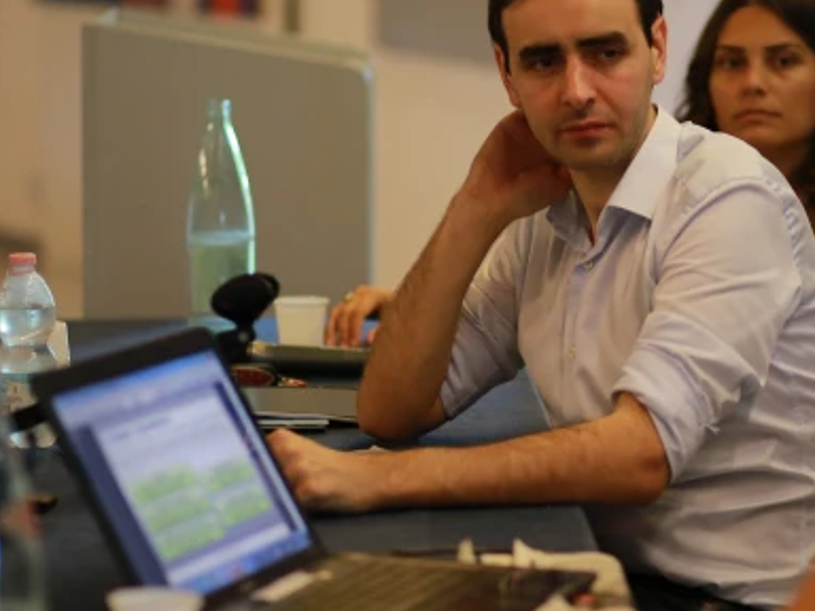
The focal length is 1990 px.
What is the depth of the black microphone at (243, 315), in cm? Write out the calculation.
Edge pixels: (264, 272), (226, 362)
Physical span across the view ≈ 13.9 cm
Span in the image = √((264 - 226)² + (362 - 272)²) = 98 px
Distance = focal length · physical span / span in the image = 1990 · 13.9 / 98 = 282.3 cm
